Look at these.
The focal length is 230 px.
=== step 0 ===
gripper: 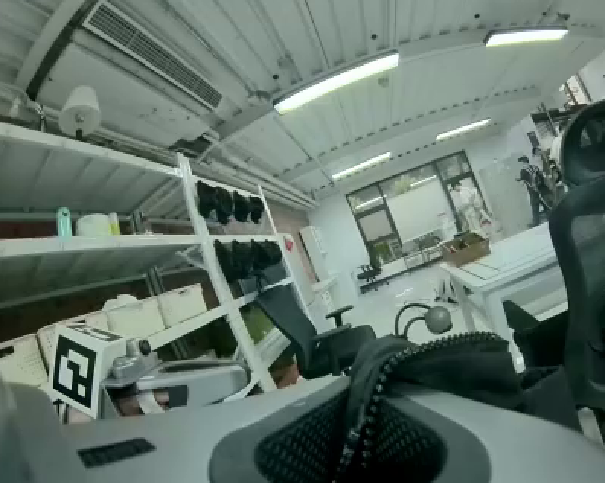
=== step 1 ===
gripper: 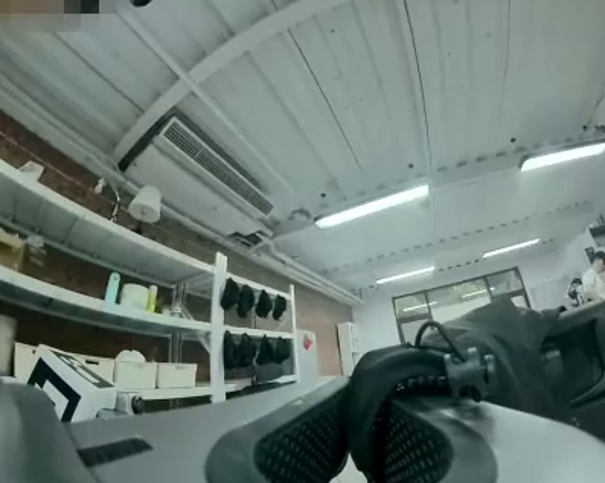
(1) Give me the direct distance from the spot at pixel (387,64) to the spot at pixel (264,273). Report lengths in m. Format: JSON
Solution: {"result_m": 2.95}
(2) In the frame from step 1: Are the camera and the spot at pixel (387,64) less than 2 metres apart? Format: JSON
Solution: {"result": true}
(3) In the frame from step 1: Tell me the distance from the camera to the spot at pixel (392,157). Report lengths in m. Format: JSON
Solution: {"result_m": 2.16}
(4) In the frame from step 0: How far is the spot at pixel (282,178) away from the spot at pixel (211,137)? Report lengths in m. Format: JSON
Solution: {"result_m": 2.33}
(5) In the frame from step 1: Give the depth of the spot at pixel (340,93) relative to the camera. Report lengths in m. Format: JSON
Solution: {"result_m": 1.63}
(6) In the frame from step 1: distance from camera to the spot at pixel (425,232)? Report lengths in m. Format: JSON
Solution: {"result_m": 3.48}
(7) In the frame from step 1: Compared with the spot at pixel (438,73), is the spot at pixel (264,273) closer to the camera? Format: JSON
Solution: {"result": false}
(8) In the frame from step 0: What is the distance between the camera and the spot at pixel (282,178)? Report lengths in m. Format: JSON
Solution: {"result_m": 4.54}
